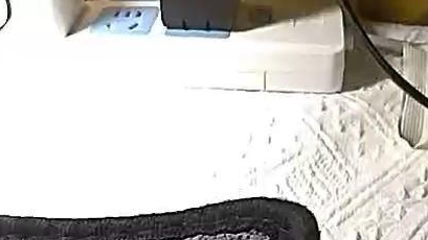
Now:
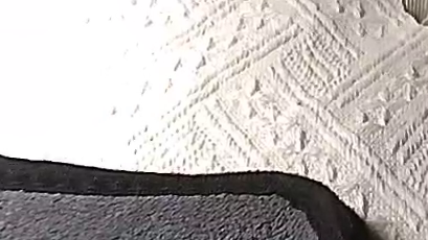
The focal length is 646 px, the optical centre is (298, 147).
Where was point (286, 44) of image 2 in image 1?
[290, 162]
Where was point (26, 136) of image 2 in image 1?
hidden
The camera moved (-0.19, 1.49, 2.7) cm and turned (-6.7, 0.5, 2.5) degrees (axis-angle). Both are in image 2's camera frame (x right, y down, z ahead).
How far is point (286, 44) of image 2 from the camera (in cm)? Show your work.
Match in image 1: (290, 162)
Lens distortion: small
Without the rotation = (290, 162) rotated by (6.7, -0.5, -2.5) degrees = (283, 87)
Shift in y = 87 − 44 = 43 px
Pixels from centre = 87 − 147 = -60 px
Depth = (focal length × move down − pixels from centre × move ahead) ÷ shift = (646 × 1.49 − (-60) × 2.7) ÷ 43 = (962.54 − (-162)) ÷ 43 = 1124.54 ÷ 43 = 26.2 cm
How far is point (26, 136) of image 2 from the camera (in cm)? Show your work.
Match in image 1: hidden, so can't triangulate
Estimated depth ≈ 22.2 cm
